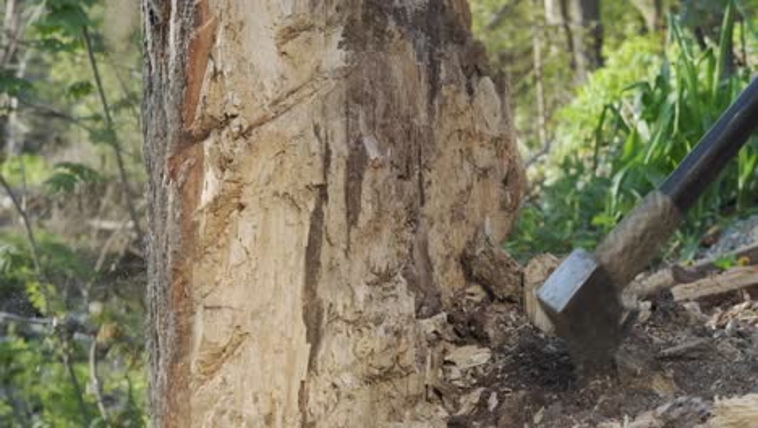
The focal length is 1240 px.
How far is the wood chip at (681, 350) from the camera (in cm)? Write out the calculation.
Edge pixels: (657, 356), (711, 345)
Real span ≈ 13.6 cm
Apparent span = sqrt((711 - 657)^2 + (356 - 345)^2) = 55 px
Depth = focal length * real span / apparent span = 1240 * 13.6 / 55 = 306.6 cm
